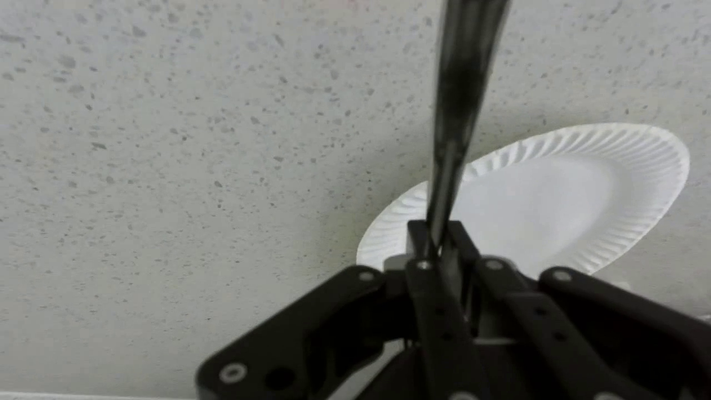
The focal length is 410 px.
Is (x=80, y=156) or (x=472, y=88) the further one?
(x=80, y=156)

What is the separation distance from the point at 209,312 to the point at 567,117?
0.294 m

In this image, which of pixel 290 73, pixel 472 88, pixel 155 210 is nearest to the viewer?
pixel 472 88

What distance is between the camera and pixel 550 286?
11.6 centimetres

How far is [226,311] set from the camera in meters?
0.338

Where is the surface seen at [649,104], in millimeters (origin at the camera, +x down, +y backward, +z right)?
(-52, -217, 155)

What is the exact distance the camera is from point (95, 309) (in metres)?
0.305

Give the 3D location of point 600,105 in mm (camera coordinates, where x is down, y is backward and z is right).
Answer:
(-50, -214, 127)

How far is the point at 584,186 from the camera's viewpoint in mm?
263

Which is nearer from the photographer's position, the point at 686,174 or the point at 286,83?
the point at 286,83

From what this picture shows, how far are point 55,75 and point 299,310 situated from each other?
0.145 metres

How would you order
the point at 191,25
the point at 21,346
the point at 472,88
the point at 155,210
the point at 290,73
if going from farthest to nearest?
1. the point at 21,346
2. the point at 155,210
3. the point at 290,73
4. the point at 191,25
5. the point at 472,88

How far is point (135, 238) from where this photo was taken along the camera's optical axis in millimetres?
248

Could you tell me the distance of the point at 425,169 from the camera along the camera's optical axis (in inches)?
9.32

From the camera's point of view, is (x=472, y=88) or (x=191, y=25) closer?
(x=472, y=88)

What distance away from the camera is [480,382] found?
73 millimetres

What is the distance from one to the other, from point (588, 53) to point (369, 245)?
16.6 centimetres

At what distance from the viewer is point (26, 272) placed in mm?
259

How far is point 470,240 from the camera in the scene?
0.147m

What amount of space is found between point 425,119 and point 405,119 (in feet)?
0.034

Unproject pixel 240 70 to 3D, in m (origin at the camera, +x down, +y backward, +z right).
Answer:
(-0.055, -0.173, -0.050)

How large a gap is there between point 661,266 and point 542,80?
0.956ft
